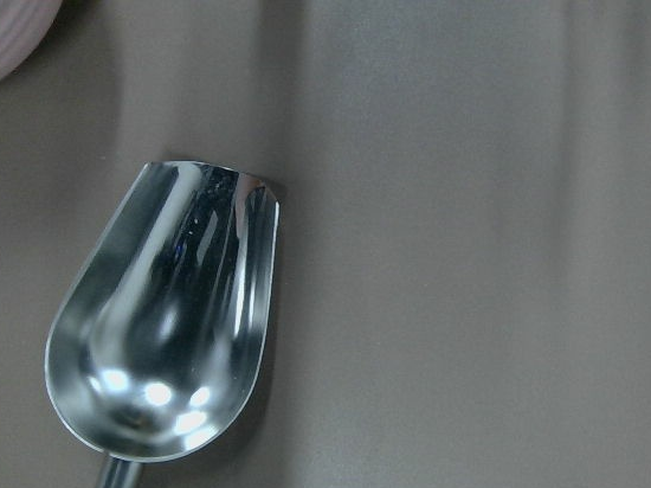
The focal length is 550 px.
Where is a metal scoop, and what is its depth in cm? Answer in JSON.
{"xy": [159, 331], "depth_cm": 25.7}
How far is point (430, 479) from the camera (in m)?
0.293
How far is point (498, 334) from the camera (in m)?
0.292
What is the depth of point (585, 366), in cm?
29.3
